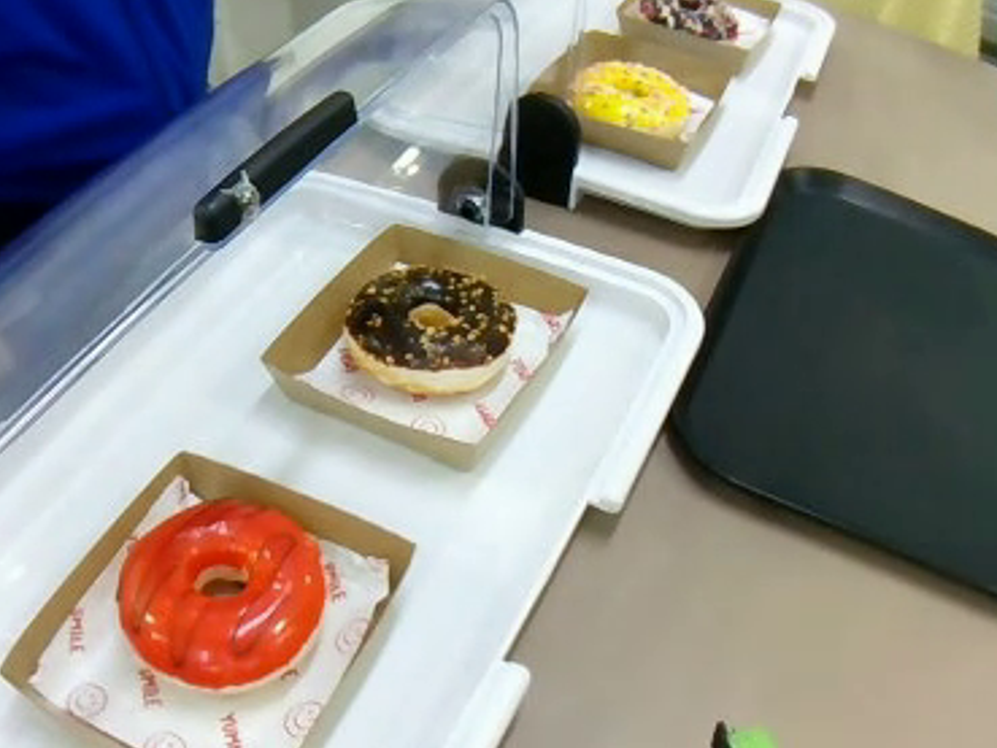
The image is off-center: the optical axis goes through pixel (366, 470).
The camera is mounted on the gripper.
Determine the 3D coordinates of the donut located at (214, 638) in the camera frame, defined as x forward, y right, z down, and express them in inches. (15.7, -2.5, 2.7)
